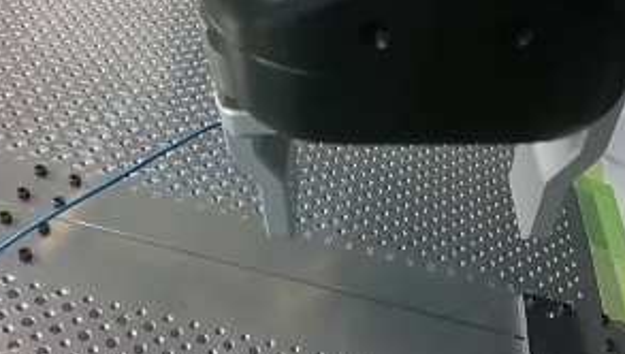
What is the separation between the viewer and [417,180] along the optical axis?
689 mm

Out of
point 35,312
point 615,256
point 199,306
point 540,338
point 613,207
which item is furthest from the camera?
point 613,207

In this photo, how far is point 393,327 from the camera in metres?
0.54

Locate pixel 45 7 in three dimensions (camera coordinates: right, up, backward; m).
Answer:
(-0.302, 0.192, -0.771)

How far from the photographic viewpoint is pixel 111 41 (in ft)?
2.46

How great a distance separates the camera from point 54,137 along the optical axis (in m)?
0.62

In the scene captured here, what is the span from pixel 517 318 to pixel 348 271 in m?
0.16

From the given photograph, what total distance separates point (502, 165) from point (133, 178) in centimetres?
40.8

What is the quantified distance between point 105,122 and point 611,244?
0.54m

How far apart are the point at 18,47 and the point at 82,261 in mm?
298

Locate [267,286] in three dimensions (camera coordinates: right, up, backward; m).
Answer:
(-0.037, -0.092, -0.541)

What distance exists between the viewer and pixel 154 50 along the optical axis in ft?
2.48

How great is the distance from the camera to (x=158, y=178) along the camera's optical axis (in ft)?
1.99

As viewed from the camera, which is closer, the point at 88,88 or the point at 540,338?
the point at 540,338

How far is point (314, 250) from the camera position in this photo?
58.1cm

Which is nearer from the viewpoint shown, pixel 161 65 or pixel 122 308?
pixel 122 308

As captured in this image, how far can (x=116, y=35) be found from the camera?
0.76 meters

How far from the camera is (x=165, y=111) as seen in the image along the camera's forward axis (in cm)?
68.0

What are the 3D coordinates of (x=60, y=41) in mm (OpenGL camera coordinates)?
(-270, 146, -729)

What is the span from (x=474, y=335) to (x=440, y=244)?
0.345ft

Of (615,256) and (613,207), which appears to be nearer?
(615,256)

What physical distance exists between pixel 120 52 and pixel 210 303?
0.35 meters

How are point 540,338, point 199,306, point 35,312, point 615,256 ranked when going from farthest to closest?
point 615,256 > point 540,338 > point 199,306 > point 35,312
